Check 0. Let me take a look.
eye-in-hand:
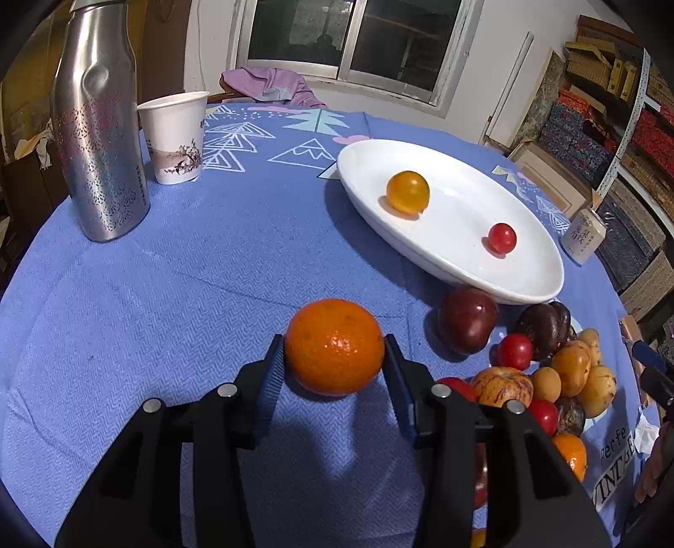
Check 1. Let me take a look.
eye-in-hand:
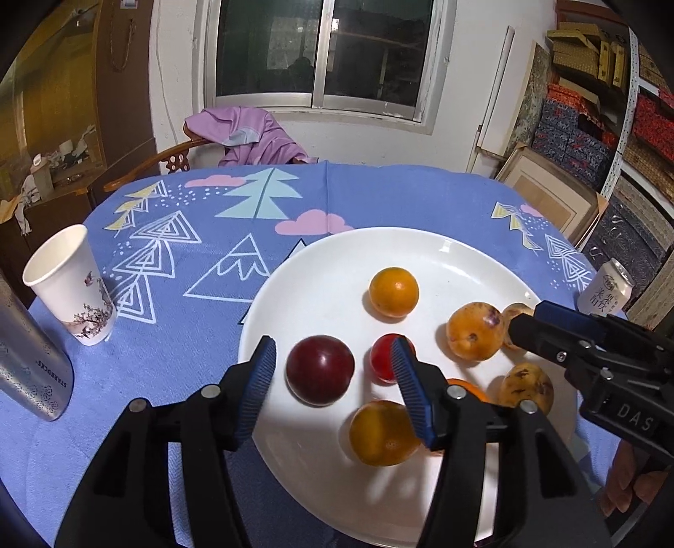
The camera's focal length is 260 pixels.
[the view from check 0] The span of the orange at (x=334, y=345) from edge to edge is 4.2 centimeters.
